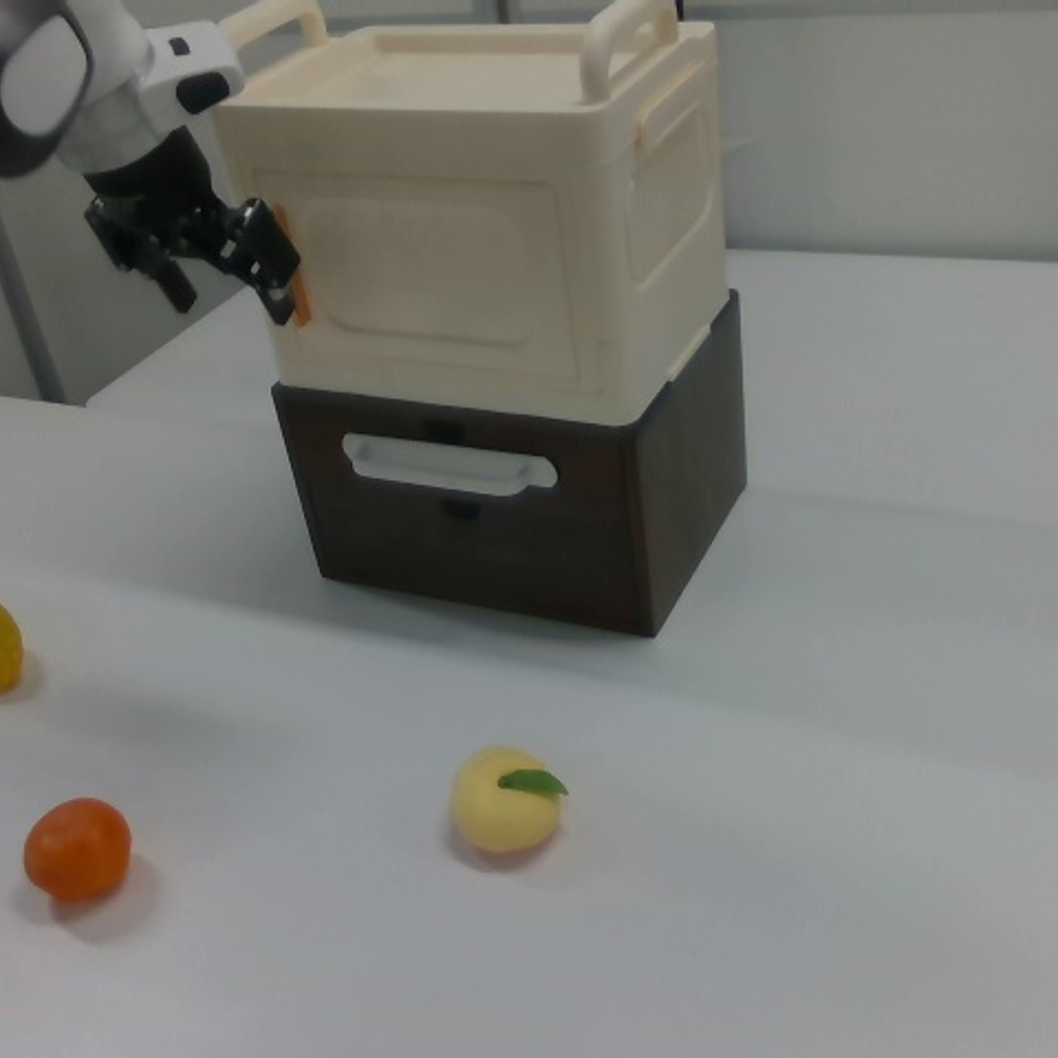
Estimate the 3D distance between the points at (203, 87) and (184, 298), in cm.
21.2
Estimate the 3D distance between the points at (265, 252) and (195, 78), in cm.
12.5
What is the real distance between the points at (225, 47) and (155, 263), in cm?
17.6
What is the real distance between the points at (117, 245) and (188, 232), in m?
0.079
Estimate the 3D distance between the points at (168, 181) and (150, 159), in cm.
1.7
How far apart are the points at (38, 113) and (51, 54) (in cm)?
3.3
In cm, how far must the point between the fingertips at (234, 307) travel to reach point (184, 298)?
4.3
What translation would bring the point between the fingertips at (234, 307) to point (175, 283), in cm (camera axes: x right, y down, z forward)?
-4.4, -1.8, -0.1
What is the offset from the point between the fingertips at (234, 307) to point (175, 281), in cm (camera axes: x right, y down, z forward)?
-4.4, -2.0, -0.1
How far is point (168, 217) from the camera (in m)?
0.888
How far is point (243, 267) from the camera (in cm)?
93.6
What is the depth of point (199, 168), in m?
0.892
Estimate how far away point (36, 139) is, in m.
0.737
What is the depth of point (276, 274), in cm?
92.7
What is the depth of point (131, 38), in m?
0.813
